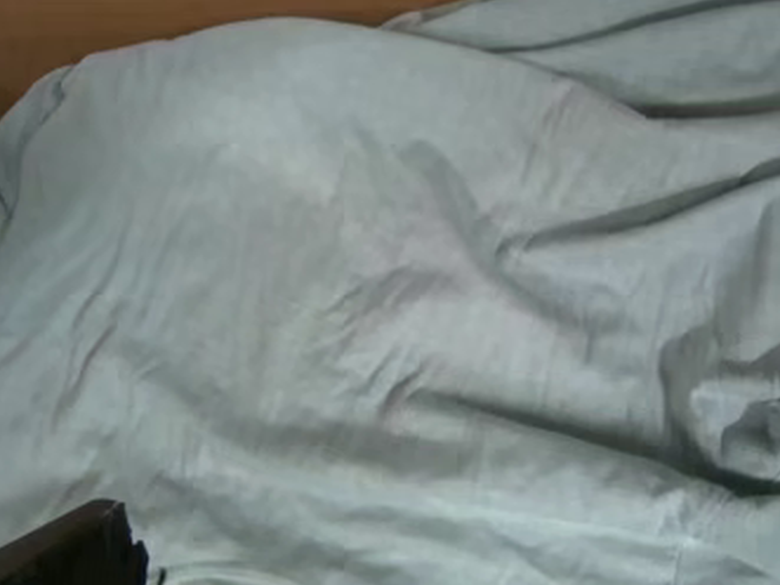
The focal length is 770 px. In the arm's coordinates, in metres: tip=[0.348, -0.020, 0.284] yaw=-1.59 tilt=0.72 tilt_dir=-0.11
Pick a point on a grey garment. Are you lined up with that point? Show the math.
Grey garment: pixel (397, 298)
Going straight down, the gripper lands at: (443, 507)
Gap right in the picture ≈ -0.026 m
Gap up in the picture ≈ 0.105 m
Picture right, in the arm's axes = (cos(yaw), sin(yaw)) = (cos(-1.59), sin(-1.59)) = (-0.019, -1.000)
Picture up, in the arm's axes = (-sin(yaw), cos(yaw)) = (1.000, -0.019)
Move = gap right × picture right + gap up × picture up = -0.026 × (-0.019, -1.000) + 0.105 × (1.000, -0.019) = (0.105, 0.024) m
Goal = tip + move = (0.348, -0.020) + (0.105, 0.024) = (0.453, 0.004) m
Length of the move = √(0.105² + 0.024²) = 0.108 m
Lined up (within 0.02 m)? 0.108 ≥ 0.02, so no
